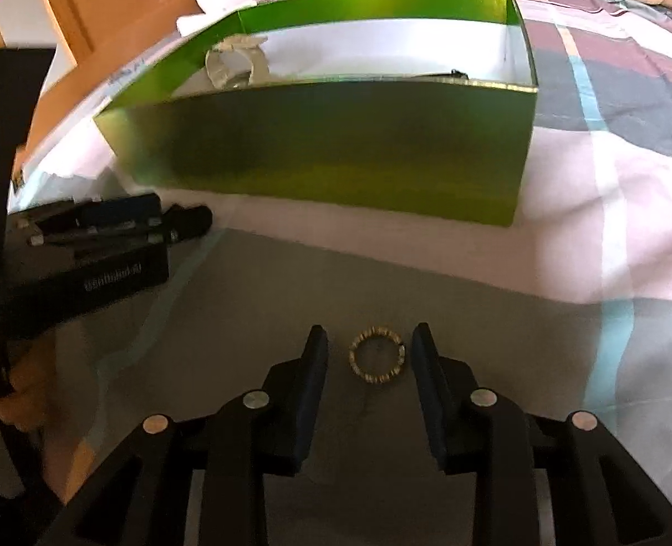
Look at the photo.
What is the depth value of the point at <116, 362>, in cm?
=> 15.3 cm
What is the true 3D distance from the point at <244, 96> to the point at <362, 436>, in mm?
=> 143 mm
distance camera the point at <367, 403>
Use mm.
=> 118 mm
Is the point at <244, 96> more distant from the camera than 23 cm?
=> No
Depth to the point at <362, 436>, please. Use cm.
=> 11.1 cm
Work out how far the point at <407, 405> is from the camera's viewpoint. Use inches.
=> 4.5 in
